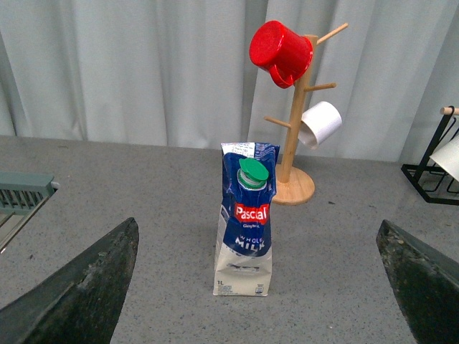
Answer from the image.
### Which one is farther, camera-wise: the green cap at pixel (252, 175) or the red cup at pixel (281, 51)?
The red cup is the farther one.

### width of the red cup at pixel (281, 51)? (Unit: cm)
Around 9.2cm, I'd say.

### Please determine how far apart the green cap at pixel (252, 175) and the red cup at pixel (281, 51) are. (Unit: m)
Just about 0.205m.

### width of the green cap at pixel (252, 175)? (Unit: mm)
Around 31mm across.

